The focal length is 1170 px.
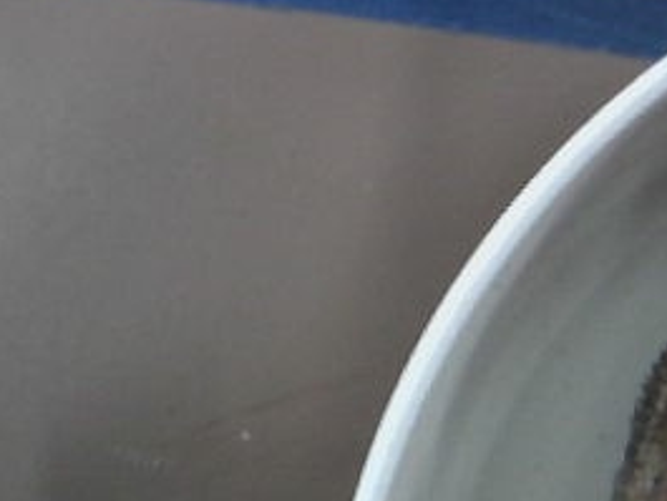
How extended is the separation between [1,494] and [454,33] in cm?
9.5

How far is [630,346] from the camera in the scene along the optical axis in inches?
6.67

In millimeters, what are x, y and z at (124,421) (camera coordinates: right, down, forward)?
(-31, 25, 171)

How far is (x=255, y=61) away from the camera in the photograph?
166 mm

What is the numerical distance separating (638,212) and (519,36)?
1.23 inches

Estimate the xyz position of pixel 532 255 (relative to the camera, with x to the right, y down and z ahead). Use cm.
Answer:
(2.6, 0.1, 15.3)

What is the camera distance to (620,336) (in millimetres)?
169

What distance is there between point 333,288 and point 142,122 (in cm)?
3.7

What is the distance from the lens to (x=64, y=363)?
16.7 centimetres

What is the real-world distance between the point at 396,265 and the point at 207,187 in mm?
31

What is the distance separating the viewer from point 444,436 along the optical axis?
158mm

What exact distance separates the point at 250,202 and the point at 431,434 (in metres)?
0.04

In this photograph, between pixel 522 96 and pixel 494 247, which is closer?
pixel 494 247

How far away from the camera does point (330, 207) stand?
0.563 feet

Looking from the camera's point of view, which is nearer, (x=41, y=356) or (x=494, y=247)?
(x=494, y=247)

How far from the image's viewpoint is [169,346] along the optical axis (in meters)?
0.17

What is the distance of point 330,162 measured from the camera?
0.17 m

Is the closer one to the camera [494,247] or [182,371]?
[494,247]

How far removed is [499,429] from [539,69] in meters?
0.05

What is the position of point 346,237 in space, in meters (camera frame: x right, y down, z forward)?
(0.002, -0.002, 0.173)

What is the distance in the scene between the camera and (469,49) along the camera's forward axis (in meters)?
0.17
